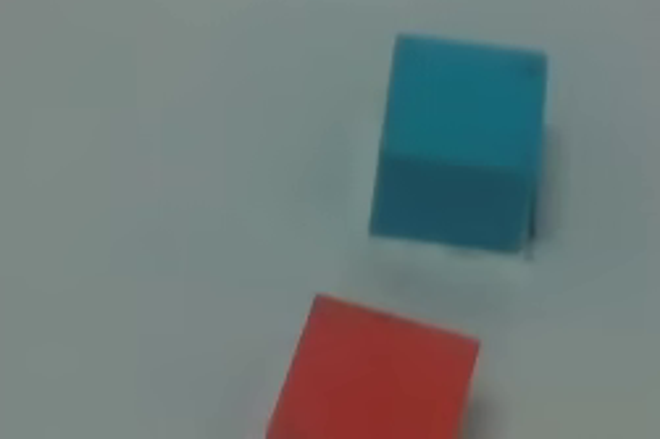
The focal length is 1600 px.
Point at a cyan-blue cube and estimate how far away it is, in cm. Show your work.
Pixel: (464, 143)
Edge pixels: (449, 244), (476, 44)
Size in the image = √((476 - 449)² + (244 - 44)²) = 202 px
Real size ≈ 5.3 cm
Depth = focal length · real size / size in the image = 1600 · 5.3 / 202 = 42.0 cm
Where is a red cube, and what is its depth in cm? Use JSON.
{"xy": [374, 419], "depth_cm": 35.8}
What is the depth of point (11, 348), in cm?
40.2
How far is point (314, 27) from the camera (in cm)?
47.5
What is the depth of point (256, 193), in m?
0.437
